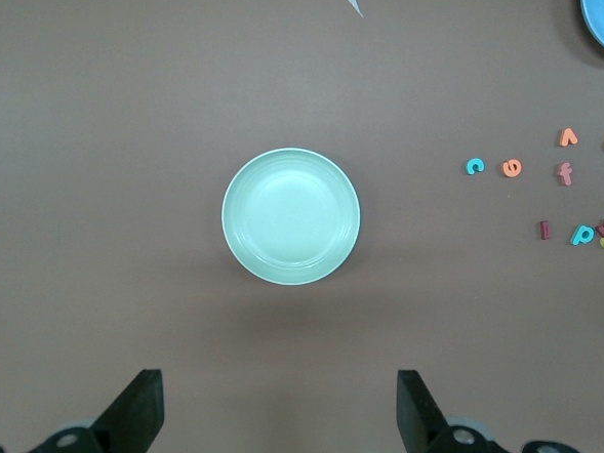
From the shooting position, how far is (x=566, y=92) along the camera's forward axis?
56.0 cm

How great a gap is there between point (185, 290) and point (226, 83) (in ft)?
1.028

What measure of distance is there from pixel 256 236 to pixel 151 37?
316 millimetres

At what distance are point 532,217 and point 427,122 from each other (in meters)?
0.216

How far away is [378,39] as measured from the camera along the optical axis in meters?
0.552

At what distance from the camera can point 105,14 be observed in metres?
0.551

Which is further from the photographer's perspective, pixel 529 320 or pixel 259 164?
pixel 529 320

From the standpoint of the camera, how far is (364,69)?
1.832 ft

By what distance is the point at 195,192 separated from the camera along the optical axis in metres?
0.588

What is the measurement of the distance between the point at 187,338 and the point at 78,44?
1.501ft

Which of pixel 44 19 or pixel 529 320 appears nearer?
pixel 44 19

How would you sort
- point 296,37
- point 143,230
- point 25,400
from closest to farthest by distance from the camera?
1. point 296,37
2. point 143,230
3. point 25,400

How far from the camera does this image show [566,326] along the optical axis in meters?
0.613

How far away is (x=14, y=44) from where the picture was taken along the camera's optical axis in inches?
21.99

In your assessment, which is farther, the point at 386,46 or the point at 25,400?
the point at 25,400

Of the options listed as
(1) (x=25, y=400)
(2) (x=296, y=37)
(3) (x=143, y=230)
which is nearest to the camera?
(2) (x=296, y=37)

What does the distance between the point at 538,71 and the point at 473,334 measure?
1.313ft

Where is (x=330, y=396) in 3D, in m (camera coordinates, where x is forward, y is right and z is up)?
(0.635, 0.046, -0.273)

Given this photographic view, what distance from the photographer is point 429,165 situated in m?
0.578

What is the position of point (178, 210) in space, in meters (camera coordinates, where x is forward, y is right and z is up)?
(0.592, -0.183, 0.024)

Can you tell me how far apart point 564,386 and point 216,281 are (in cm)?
57.9

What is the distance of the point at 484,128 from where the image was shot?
0.569m

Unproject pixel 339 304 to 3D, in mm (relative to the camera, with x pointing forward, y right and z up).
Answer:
(612, 58, -121)
